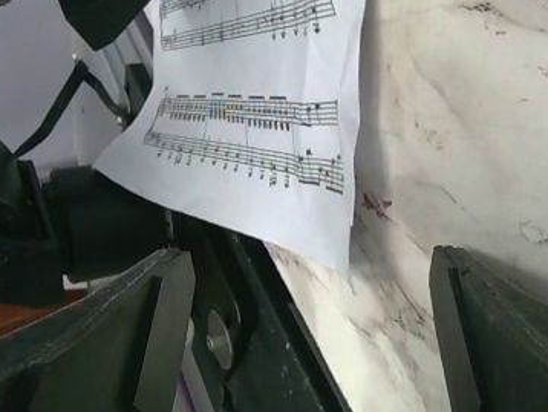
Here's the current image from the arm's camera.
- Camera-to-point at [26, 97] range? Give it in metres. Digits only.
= 0.605
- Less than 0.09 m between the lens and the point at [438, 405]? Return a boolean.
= False
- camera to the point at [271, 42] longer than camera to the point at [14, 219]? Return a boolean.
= False
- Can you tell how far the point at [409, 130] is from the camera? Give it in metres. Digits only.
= 0.156
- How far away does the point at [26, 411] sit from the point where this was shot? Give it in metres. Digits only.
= 0.078
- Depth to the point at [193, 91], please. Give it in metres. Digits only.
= 0.289
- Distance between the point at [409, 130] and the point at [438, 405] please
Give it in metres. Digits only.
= 0.077
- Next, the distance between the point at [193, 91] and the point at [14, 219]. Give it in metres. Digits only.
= 0.100
